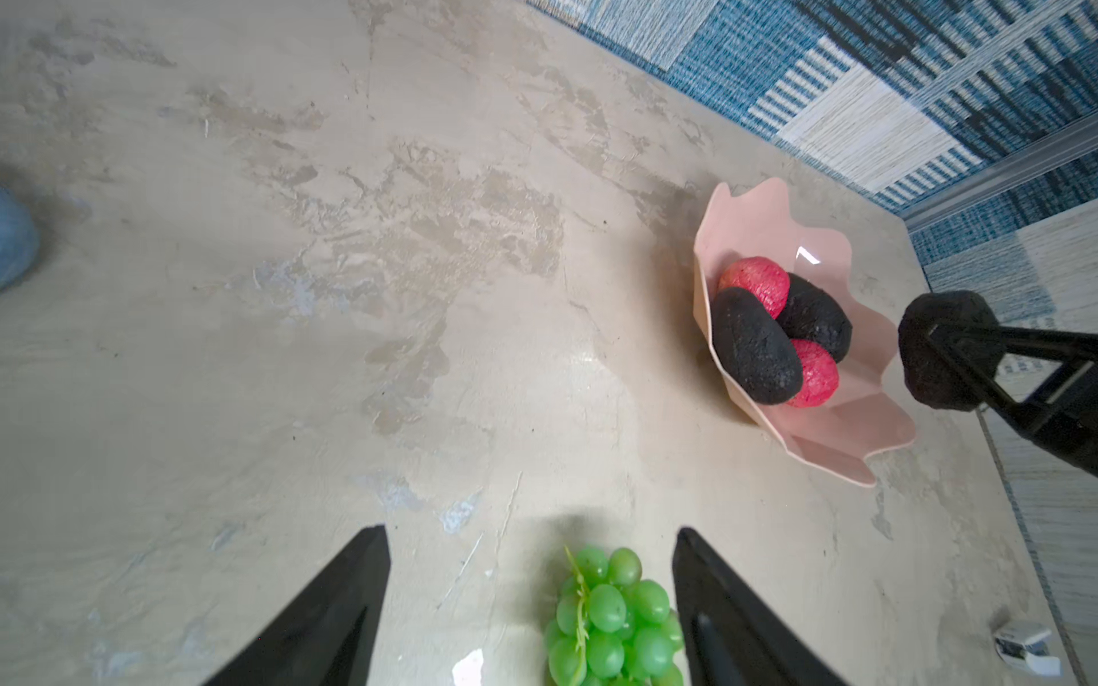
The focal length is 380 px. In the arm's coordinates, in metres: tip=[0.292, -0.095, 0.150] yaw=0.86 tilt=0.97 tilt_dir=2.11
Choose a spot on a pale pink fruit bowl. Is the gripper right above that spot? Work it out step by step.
Pale pink fruit bowl: pixel (859, 425)
Going straight down, the gripper lands at: (418, 537)
Offset right in the picture ≈ 0.376 m
Offset up in the picture ≈ 0.078 m
Picture right, in the arm's axes = (cos(yaw), sin(yaw)) = (cos(0.86), sin(0.86)) = (0.652, 0.758)
Picture up, in the arm's axes = (-sin(yaw), cos(yaw)) = (-0.758, 0.652)
Move = offset right · picture right + offset up · picture up = 0.376 · (0.652, 0.758) + 0.078 · (-0.758, 0.652) = (0.186, 0.336) m
Goal = tip + move = (0.292, -0.095) + (0.186, 0.336) = (0.478, 0.241) m
Distance to move = √(0.186² + 0.336²) = 0.384 m
Lined up (within 0.02 m)? 0.384 ≥ 0.02, so no
